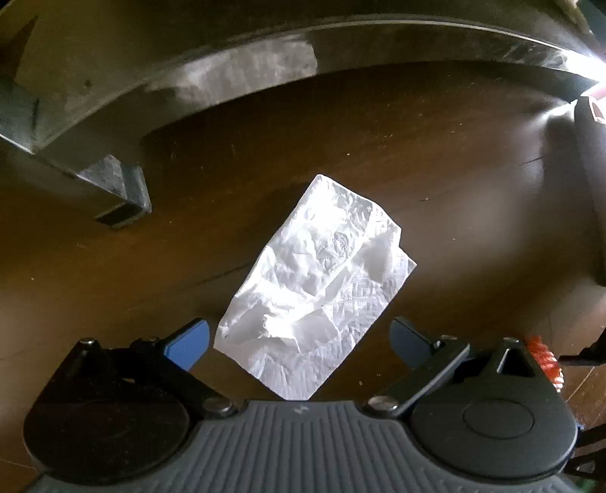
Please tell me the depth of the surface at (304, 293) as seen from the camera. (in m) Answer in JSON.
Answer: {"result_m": 0.153}
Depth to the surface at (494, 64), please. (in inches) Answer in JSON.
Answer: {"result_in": 7.4}
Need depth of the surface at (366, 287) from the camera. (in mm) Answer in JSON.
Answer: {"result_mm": 157}
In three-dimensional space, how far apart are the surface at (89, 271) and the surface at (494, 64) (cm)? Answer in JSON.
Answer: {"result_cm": 40.0}
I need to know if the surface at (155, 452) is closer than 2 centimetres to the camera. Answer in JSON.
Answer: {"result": false}
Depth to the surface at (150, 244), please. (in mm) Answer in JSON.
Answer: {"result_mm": 159}
